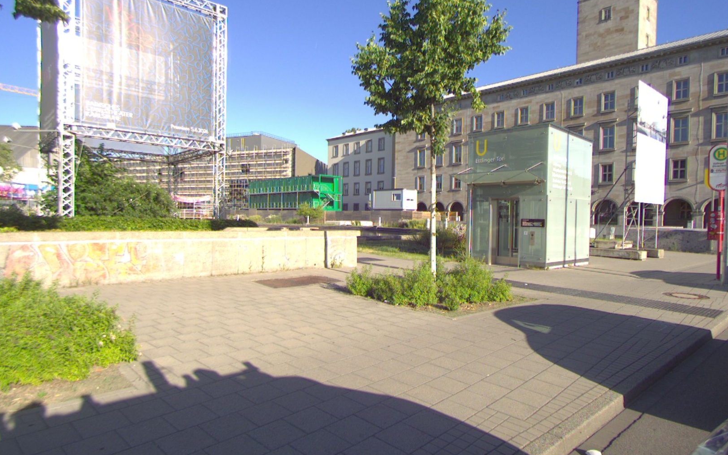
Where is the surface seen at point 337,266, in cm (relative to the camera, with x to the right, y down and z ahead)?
(-68, 97, 1155)

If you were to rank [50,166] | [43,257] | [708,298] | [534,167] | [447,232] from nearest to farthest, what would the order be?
[43,257] < [708,298] < [534,167] < [50,166] < [447,232]

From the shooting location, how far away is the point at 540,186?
13.6 m

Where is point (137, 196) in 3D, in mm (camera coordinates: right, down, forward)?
(-7647, -987, 14877)

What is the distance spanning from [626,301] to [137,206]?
1389 cm

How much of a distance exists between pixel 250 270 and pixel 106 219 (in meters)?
5.85

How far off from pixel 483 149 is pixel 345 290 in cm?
883

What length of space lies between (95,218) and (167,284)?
6102mm

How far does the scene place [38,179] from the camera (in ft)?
54.3

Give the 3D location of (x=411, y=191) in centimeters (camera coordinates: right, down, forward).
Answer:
(673, -488, 6366)

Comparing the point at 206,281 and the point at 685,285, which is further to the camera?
the point at 685,285

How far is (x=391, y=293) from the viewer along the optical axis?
7457mm

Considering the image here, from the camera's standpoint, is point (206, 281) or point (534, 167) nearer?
point (206, 281)

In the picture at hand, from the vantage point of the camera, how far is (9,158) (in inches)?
2516

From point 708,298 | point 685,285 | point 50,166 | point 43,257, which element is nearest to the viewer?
point 43,257

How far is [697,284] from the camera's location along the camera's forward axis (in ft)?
34.5

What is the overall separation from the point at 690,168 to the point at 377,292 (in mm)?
53064

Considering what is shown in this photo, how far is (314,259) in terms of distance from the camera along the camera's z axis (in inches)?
442

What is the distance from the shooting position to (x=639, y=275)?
40.8 feet

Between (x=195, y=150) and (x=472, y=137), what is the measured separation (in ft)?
37.0

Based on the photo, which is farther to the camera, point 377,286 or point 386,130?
point 386,130

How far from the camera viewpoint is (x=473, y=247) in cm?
1524

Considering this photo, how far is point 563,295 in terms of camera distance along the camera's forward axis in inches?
338
